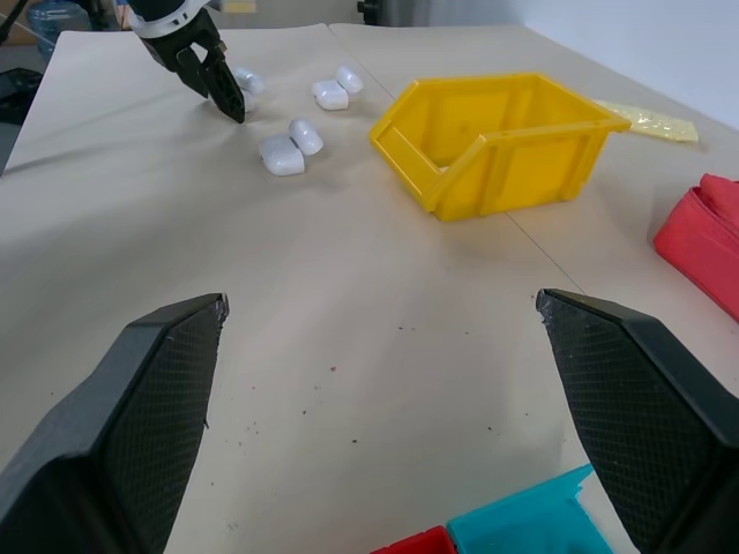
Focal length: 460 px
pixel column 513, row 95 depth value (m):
0.46
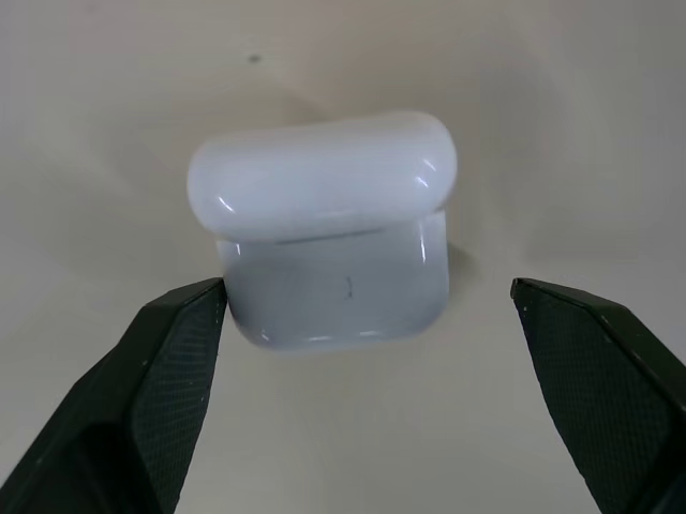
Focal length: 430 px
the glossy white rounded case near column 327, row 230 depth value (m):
0.08
